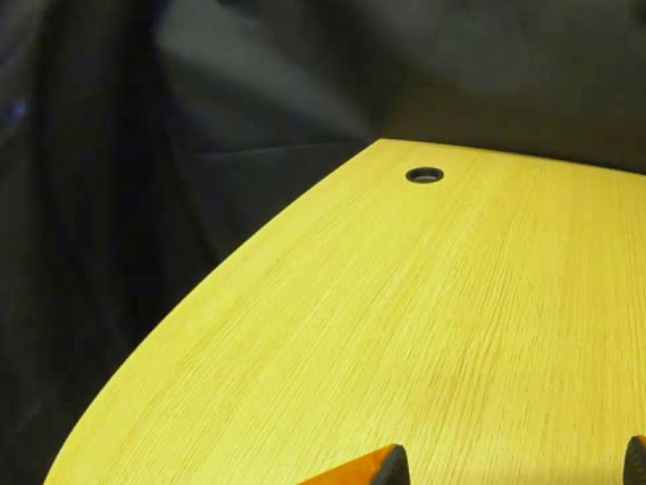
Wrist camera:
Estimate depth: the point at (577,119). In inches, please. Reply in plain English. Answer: The point at (577,119) sits 20.6 in from the camera.
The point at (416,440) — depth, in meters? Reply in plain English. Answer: In this image, the depth of the point at (416,440) is roughly 0.234 m.
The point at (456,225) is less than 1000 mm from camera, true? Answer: Yes
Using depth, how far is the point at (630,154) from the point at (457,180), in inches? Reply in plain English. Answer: The distance from the point at (630,154) to the point at (457,180) is 11.4 in.
